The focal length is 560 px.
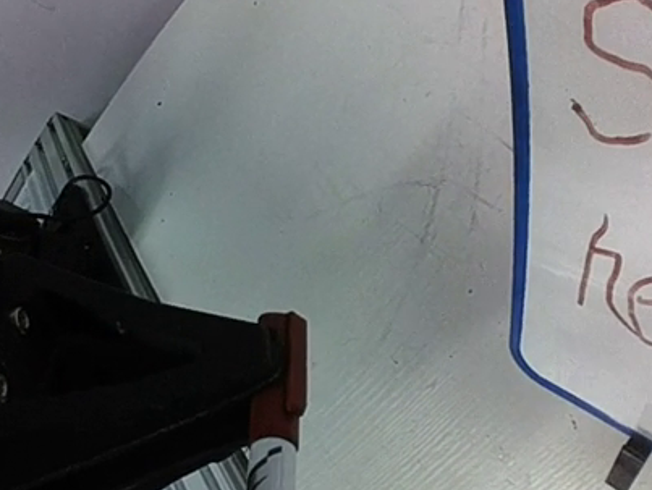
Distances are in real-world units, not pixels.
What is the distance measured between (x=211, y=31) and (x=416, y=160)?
260 mm

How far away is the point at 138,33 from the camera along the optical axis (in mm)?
549

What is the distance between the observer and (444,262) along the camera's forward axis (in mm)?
317

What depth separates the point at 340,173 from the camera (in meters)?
0.371

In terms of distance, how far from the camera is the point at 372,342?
12.99 inches

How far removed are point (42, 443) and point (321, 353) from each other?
0.257 metres

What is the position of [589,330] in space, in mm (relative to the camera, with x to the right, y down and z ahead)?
(104, 31, 200)

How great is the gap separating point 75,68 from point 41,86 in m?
0.042

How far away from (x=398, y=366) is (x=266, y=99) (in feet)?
0.756

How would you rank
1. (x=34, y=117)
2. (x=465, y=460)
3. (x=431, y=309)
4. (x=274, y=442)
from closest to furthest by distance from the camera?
1. (x=274, y=442)
2. (x=465, y=460)
3. (x=431, y=309)
4. (x=34, y=117)

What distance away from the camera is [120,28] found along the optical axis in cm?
53.4

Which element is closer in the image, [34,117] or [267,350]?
[267,350]

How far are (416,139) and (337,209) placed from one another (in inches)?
2.72

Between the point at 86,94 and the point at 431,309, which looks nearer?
the point at 431,309

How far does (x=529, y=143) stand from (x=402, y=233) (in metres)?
0.175

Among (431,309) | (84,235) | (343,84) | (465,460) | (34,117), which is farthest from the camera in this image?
(34,117)

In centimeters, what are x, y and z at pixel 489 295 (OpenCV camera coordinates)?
(9.0, 2.6, 29.8)

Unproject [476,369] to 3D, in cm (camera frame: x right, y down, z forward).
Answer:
(8.3, 6.6, 29.2)

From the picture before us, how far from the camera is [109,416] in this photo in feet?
0.345

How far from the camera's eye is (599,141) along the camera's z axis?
5.64 inches

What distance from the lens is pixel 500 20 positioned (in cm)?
32.6

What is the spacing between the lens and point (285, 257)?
381mm

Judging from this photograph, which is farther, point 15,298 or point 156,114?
point 156,114
